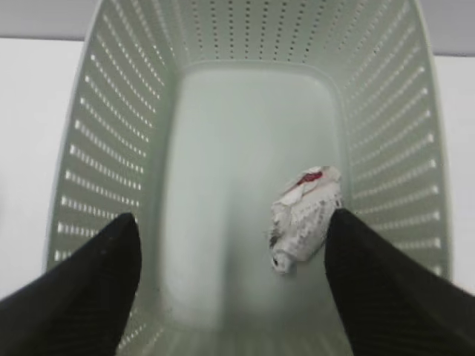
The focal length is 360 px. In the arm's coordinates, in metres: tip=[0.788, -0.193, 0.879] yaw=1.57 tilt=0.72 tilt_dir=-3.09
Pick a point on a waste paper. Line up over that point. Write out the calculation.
Waste paper: at (303, 218)
Spot straight below the gripper: (241, 255)
Gap right in the image ≈ 0.038 m
Gap up in the image ≈ 0.021 m
Image right, in the arm's axes = (cos(yaw), sin(yaw)) = (cos(1.57), sin(1.57)) = (0.001, 1.000)
Image up, in the arm's axes = (-sin(yaw), cos(yaw)) = (-1.000, 0.001)
Move = gap right × image right + gap up × image up = 0.038 × (0.001, 1.000) + 0.021 × (-1.000, 0.001) = (-0.021, 0.038) m
Goal = tip + move = (0.788, -0.193) + (-0.021, 0.038) = (0.767, -0.155) m
Length of the move = √((-0.021)² + 0.038²) = 0.043 m
Lined up to begin with (within 0.02 m)? 0.043 ≥ 0.02, so no
